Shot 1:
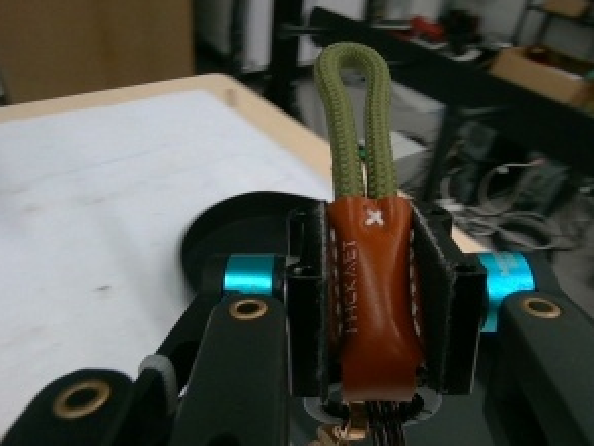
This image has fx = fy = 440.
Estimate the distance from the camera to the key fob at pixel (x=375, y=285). ~84 millimetres
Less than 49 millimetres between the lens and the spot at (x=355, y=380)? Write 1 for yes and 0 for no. 0
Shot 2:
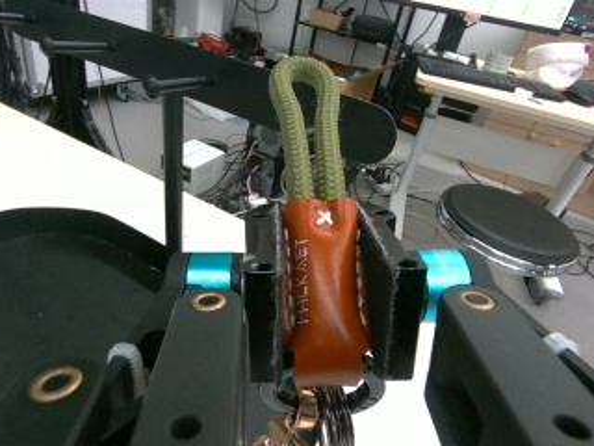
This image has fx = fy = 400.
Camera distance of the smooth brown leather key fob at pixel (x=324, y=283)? ~85 millimetres
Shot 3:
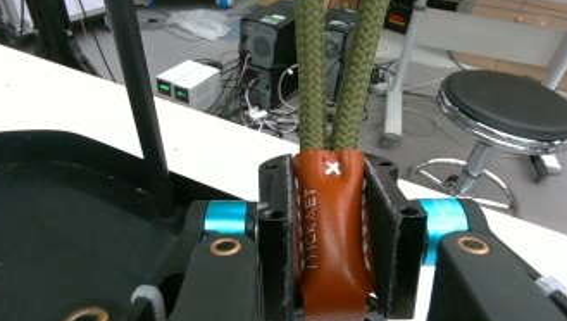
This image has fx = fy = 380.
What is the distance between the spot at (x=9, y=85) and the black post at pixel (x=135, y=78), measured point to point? ~291 millimetres
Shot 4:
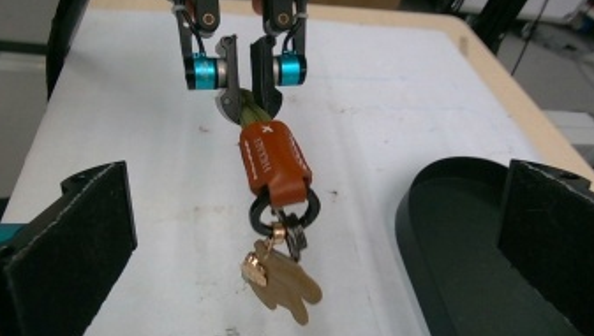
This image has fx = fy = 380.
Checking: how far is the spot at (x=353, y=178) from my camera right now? ~356 millimetres
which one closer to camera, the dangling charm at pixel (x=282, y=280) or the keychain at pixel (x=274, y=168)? the keychain
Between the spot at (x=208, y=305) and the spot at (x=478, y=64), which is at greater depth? the spot at (x=478, y=64)
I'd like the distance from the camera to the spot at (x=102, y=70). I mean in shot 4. ~393 millimetres
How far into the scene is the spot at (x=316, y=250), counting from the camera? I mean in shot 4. ~298 millimetres
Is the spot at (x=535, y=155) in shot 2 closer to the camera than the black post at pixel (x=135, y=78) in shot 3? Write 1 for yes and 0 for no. 0
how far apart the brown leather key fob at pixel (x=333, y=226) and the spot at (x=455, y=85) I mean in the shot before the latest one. ~907 millimetres
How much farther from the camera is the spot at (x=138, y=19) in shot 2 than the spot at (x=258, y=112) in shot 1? 1745 millimetres
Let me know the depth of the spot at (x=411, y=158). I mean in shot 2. ~1653 millimetres
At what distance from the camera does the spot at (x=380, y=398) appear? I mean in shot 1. ~83 millimetres
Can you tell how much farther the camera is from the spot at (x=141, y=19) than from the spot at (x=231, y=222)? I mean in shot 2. ~1980 millimetres
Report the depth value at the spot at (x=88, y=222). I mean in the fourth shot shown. ~71 millimetres
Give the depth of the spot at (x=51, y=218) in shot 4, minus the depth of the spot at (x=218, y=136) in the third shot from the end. -2117 millimetres
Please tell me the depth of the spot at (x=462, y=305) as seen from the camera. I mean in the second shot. ~68 millimetres
